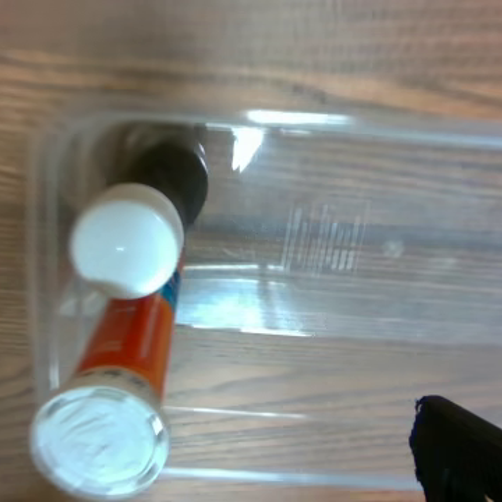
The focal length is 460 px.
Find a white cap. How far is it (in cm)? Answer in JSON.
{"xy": [127, 239], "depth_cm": 12.0}
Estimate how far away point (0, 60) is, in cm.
21.1
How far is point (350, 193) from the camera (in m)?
0.234
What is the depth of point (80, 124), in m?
0.221
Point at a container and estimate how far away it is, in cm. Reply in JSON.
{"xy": [412, 244], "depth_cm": 24.4}
